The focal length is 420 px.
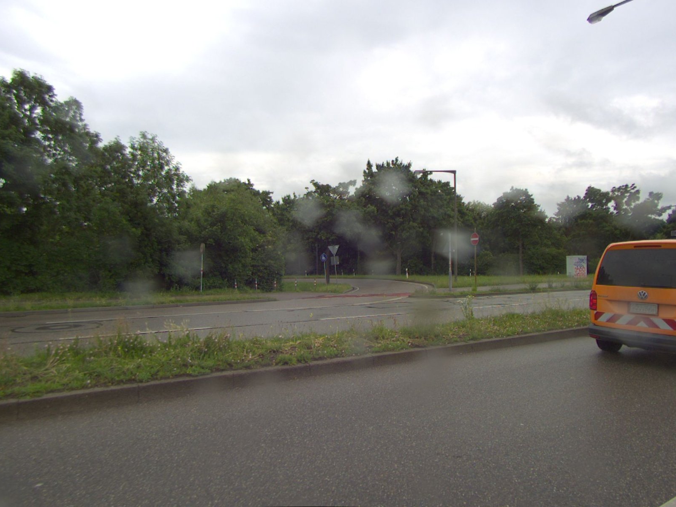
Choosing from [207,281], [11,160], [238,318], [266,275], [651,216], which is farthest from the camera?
[651,216]

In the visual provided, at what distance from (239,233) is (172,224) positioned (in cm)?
710

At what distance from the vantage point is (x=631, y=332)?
4868 mm

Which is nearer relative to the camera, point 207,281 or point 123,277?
point 123,277

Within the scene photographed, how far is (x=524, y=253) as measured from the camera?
2334 inches

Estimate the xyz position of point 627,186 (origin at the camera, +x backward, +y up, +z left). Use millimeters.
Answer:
(-55629, 8329, -37081)

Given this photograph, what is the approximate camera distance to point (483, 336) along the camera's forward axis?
23.2 feet

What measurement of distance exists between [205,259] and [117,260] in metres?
5.64

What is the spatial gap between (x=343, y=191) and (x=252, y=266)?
15280 millimetres

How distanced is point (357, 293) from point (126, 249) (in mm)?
11802

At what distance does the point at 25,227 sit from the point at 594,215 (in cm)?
6306

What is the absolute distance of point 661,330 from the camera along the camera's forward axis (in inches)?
208

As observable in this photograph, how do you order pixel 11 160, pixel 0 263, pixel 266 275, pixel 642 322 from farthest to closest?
pixel 266 275
pixel 0 263
pixel 11 160
pixel 642 322

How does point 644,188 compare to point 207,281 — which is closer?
point 207,281

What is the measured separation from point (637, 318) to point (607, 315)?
329mm

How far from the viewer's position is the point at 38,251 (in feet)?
64.4

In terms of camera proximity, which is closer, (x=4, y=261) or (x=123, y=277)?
(x=4, y=261)

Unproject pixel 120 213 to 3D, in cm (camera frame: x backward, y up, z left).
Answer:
(-1904, 181, 1024)

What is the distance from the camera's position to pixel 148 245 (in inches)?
854

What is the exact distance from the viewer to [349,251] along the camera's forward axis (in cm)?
7783

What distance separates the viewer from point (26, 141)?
1658 centimetres

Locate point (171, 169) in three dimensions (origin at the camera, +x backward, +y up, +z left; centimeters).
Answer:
(-2107, 416, 862)

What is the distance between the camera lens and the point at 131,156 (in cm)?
2021
